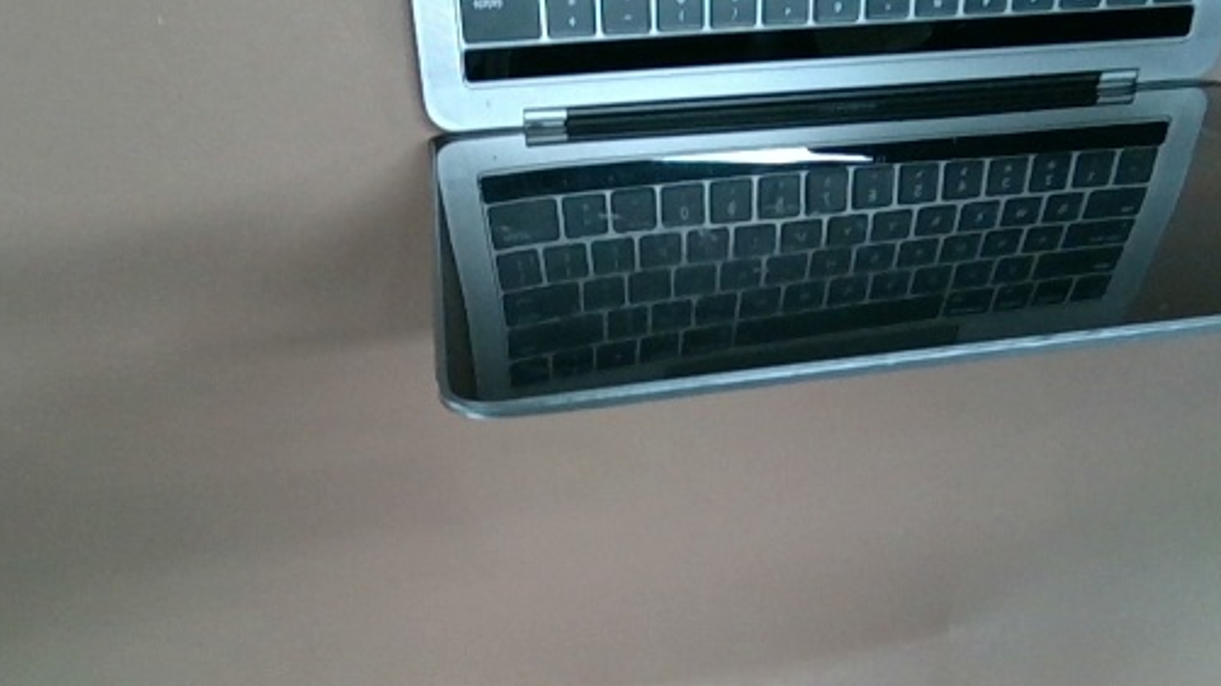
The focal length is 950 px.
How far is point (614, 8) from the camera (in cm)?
31.8
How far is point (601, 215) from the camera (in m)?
0.24
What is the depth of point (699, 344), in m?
0.17
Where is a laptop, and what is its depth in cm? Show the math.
Pixel: (806, 86)
Edges: (426, 108), (1205, 108)
Span in the image = 1205 − 426 = 779 px
True span ≈ 27.1 cm
Depth = focal length × true span ÷ span in the image = 950 × 27.1 ÷ 779 = 33.0 cm
